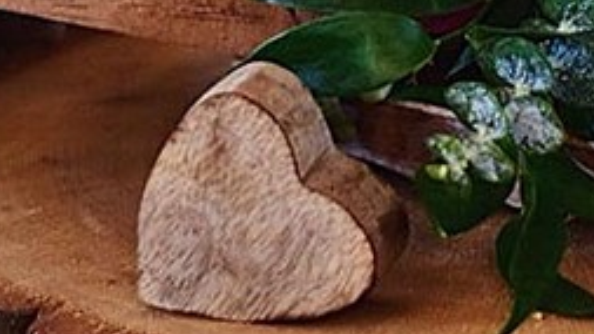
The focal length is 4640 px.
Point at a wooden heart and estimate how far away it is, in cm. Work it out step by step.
Pixel: (261, 208)
Endpoints: (153, 168), (395, 257)
Size in the image = √((395 − 153)² + (257 − 168)²) = 258 px
Physical size ≈ 5.3 cm
Distance from the camera = focal length × physical size ÷ size in the image = 4640 × 5.3 ÷ 258 = 95.3 cm
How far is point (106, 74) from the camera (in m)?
1.09
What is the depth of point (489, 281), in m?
0.98
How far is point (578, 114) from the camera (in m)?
0.98
